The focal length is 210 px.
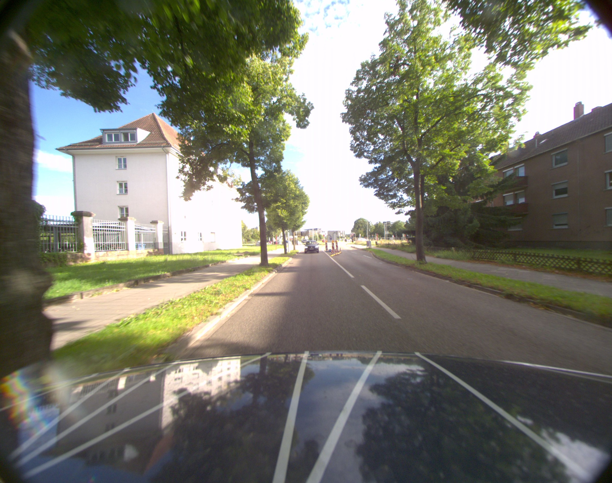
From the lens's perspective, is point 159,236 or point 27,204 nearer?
point 27,204

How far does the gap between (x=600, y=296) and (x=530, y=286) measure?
4.66ft

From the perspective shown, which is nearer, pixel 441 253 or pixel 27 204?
pixel 27 204

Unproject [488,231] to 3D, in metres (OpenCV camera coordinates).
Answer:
(17.83, -1.28, 21.16)

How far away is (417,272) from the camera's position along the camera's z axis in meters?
10.5

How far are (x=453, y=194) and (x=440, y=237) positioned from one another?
4.62 meters

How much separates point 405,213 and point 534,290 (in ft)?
24.5

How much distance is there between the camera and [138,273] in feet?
33.8

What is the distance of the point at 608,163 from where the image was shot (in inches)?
628

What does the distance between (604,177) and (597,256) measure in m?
7.20

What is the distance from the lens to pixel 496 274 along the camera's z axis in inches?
358

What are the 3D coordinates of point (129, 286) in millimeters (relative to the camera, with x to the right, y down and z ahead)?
(-5987, 1445, 7242)

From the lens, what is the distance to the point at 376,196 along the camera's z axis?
11.6 meters

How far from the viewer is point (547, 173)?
65.9 ft

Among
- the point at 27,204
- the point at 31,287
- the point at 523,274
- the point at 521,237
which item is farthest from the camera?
the point at 521,237

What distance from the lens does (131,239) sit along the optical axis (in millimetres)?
17973

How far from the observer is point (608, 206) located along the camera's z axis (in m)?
16.0

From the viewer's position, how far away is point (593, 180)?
16.8 metres

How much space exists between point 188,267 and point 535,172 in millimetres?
31668

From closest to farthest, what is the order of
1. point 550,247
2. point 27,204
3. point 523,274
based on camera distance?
point 523,274 → point 27,204 → point 550,247

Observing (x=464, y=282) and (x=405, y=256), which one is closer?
(x=464, y=282)

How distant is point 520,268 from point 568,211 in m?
15.9

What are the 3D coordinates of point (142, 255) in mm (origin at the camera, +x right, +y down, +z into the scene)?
(-14620, 987, 19115)
